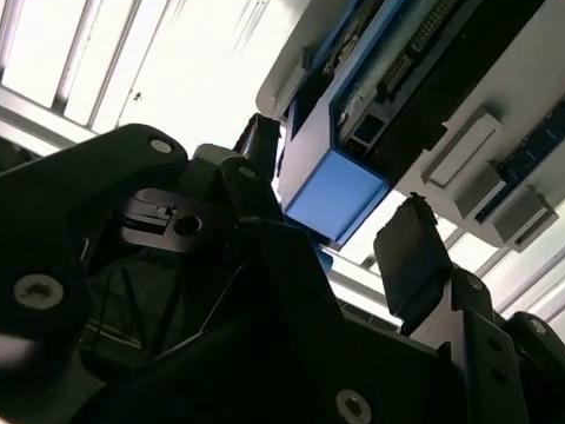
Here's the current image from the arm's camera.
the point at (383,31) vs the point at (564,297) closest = the point at (383,31)
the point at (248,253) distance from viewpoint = 9 centimetres
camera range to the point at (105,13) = 27 centimetres
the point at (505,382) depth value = 8 centimetres
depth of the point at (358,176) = 14 centimetres
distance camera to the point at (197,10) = 27 centimetres
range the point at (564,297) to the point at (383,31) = 31 centimetres
